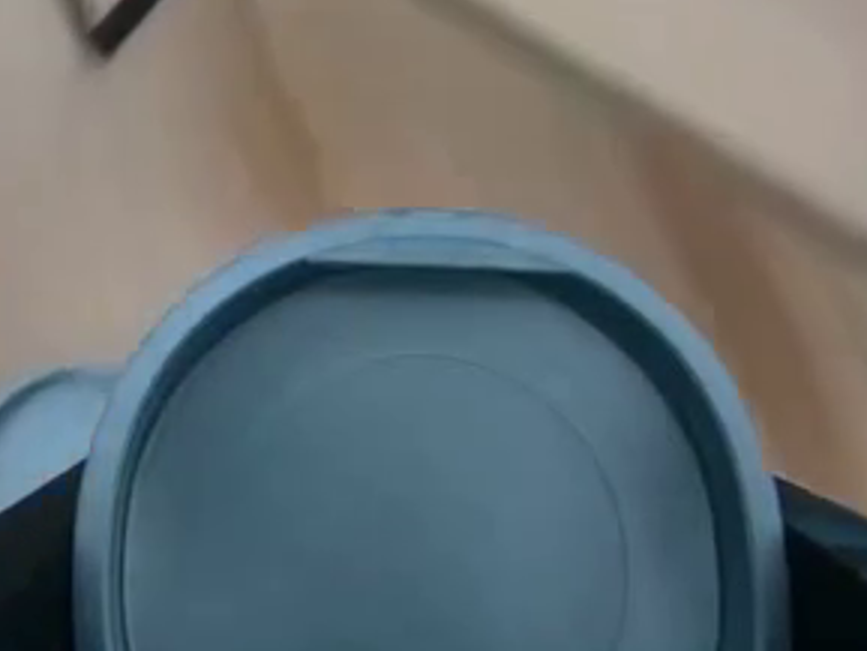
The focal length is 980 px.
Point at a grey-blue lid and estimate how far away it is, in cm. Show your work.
Position in the image: (433, 634)
Edges: (79, 531), (778, 531)
Span in the image = 778 - 79 = 699 px
True span ≈ 6.1 cm
Depth = focal length × true span / span in the image = 980 × 6.1 / 699 = 8.6 cm
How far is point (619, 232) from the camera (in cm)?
33.5
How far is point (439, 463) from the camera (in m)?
0.087
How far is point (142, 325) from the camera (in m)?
0.323
